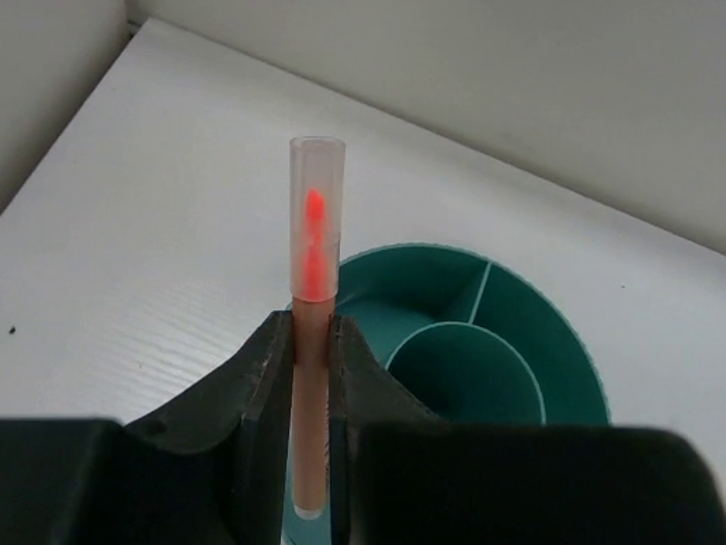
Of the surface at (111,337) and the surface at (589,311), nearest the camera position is the surface at (111,337).
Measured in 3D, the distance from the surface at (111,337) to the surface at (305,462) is 19 cm.
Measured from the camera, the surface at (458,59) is 33 cm away.
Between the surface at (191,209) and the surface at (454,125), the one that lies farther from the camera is the surface at (454,125).
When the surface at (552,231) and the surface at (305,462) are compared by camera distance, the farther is the surface at (552,231).
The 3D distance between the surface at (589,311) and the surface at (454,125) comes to 15 cm.
